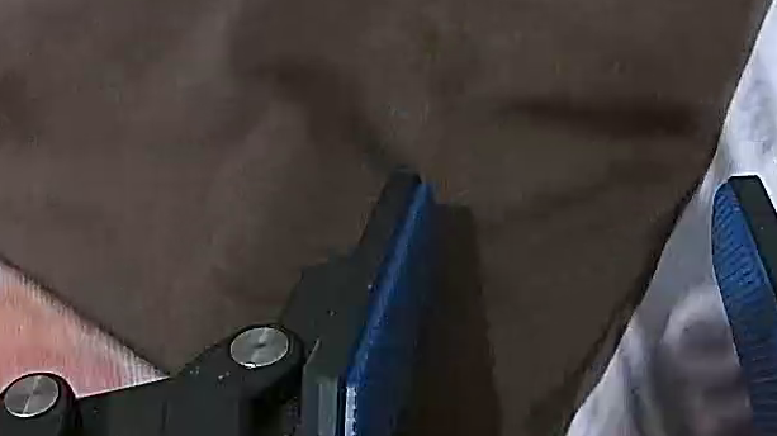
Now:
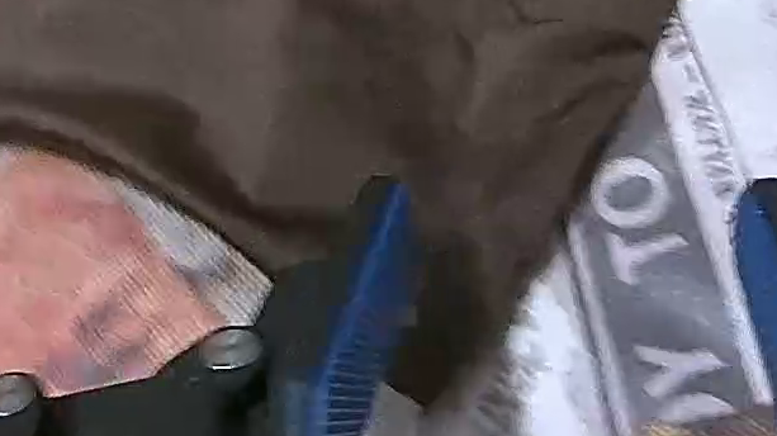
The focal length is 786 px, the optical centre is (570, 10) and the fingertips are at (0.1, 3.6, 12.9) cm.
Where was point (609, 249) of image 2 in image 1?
[684, 401]
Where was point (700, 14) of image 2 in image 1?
out of view
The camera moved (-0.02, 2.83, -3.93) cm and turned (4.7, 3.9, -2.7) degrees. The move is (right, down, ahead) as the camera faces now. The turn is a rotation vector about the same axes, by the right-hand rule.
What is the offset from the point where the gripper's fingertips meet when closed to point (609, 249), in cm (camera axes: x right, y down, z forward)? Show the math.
In image 1: (684, 401)
Lens distortion: too large to triangulate
Depth by eye ~ 14.9 cm
Right of the camera ~ 0.8 cm
Down from the camera ~ 4.7 cm
From the fingertips = (right, down, depth) - fingertips = (0.8, 4.7, 14.9) - (0.1, 3.6, 12.9) = (0.7, 1.1, 2.0) cm
If I closed now, would that point be between the fingertips? no
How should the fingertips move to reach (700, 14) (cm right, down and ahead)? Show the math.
In image 1: out of view, so can't triangulate
Depth by eye ~ 17.7 cm
Right of the camera = (x - centre x) * depth / focal length = (700 - 570) * 17.7 / 786 = 2.9 cm
Down from the camera = (y - centre y) * depth / focal length = (14 - 10) * 17.7 / 786 = 0.1 cm
From the fingertips = (right, down, depth) - fingertips = (2.9, 0.1, 17.7) - (0.1, 3.6, 12.9) = (2.8, -3.5, 4.8) cm
If I closed now, would that point be between the fingertips? no
